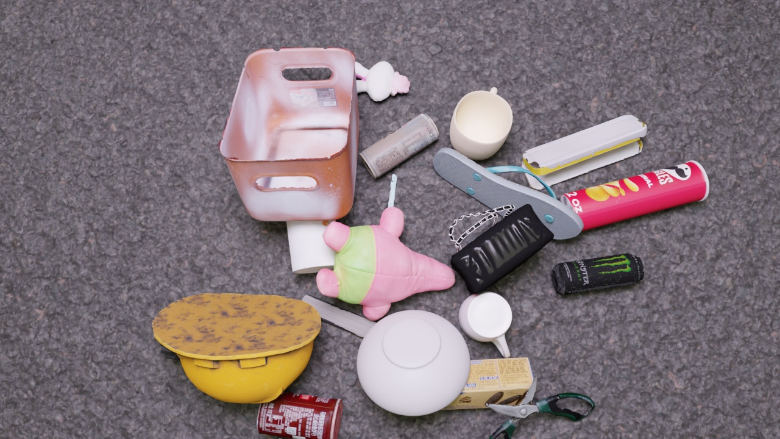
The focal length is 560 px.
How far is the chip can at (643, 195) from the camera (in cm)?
92.4
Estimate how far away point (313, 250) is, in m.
0.889
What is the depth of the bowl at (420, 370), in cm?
85.4
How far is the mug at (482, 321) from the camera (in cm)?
88.5
